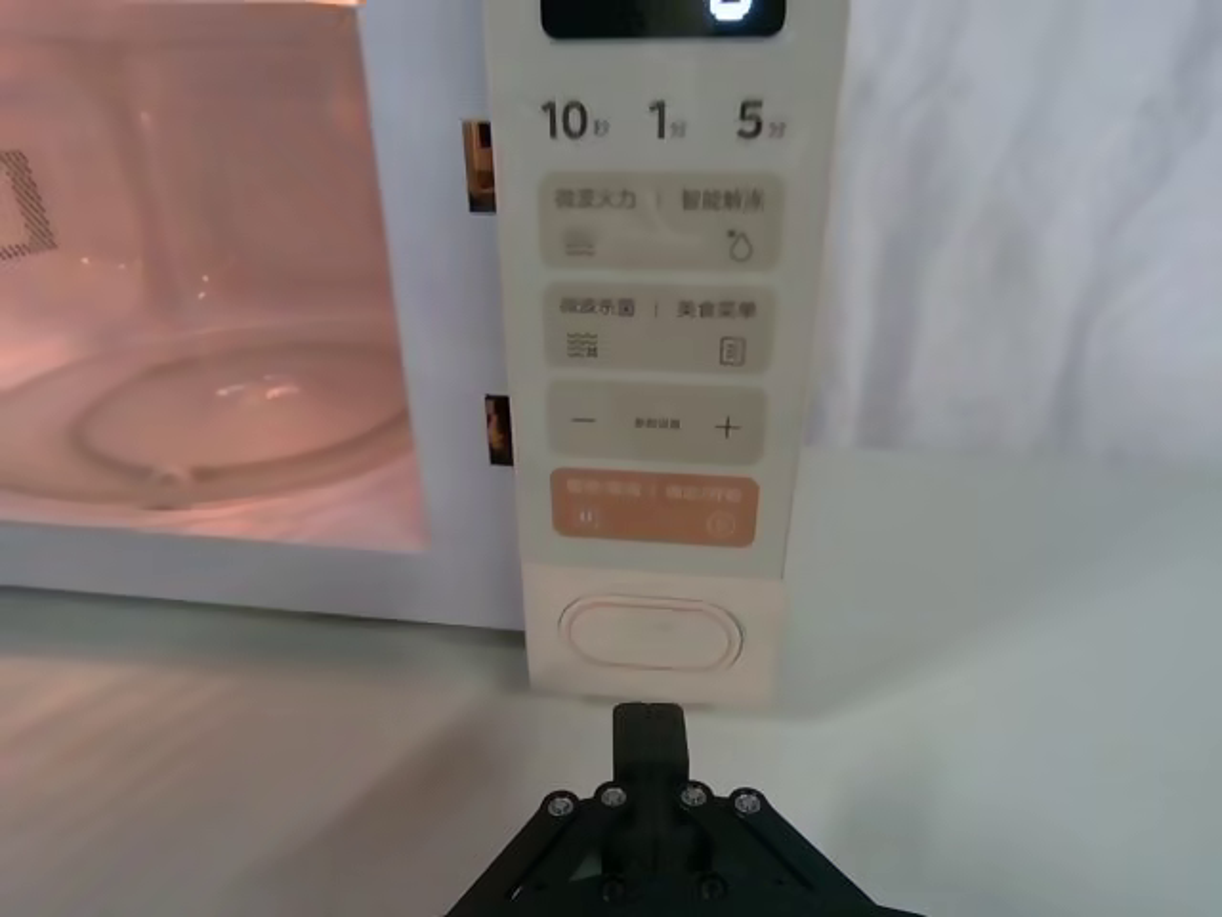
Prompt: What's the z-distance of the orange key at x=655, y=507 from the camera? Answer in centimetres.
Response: 21.6 centimetres

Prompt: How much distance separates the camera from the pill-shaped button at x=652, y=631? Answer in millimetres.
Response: 237 millimetres

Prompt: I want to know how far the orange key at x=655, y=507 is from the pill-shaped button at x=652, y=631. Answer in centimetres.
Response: 4.6 centimetres

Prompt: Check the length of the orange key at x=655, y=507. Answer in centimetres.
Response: 5.9 centimetres

